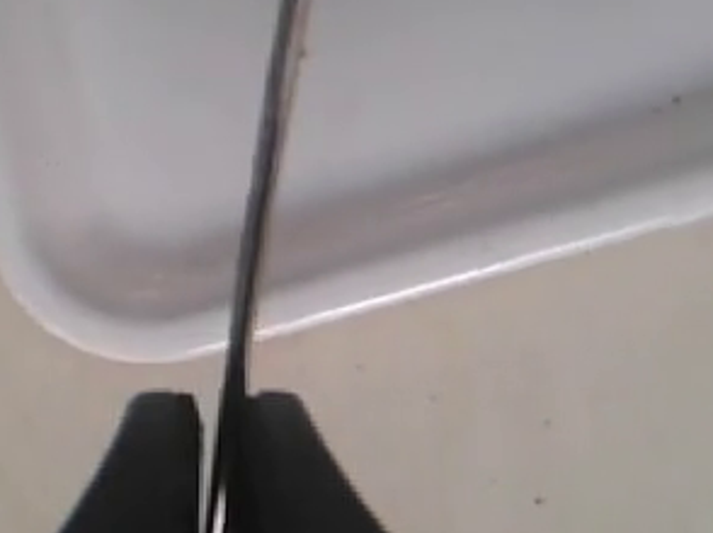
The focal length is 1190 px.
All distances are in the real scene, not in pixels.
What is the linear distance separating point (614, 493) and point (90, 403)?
0.267ft

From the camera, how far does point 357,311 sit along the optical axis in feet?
0.601

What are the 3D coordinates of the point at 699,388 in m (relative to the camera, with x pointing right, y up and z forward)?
(0.048, -0.017, 0.180)

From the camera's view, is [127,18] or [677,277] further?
[127,18]

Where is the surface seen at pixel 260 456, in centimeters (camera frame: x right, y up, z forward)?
(-0.8, -1.6, 10.2)

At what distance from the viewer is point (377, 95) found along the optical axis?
0.195m

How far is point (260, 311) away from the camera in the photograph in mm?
188

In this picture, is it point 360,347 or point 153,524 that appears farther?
point 360,347

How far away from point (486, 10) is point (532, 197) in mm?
32

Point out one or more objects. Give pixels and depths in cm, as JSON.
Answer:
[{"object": "skewer", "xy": [267, 148], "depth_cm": 19.4}]

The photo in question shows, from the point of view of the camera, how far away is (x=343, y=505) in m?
0.096

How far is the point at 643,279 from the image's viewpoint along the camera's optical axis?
0.604ft

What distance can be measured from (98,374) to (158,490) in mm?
105

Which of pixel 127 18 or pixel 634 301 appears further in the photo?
pixel 127 18

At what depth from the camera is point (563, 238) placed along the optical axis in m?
0.180

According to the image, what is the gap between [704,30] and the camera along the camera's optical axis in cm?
18.7

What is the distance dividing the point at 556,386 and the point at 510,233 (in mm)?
23

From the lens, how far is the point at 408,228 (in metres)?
0.189
